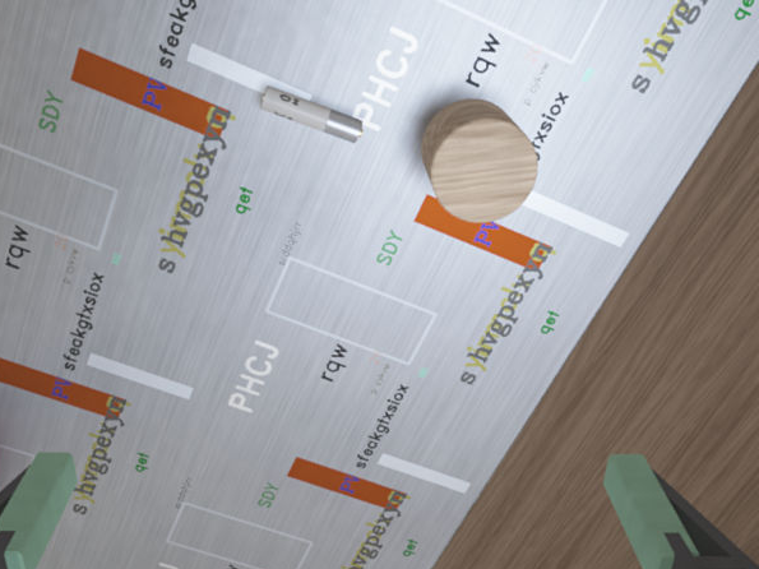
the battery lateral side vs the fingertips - Left
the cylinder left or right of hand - Right
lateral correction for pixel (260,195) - 4 cm to the left
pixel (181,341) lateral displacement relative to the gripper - 8 cm to the left
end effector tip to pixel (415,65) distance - 23 cm
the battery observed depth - 33 cm
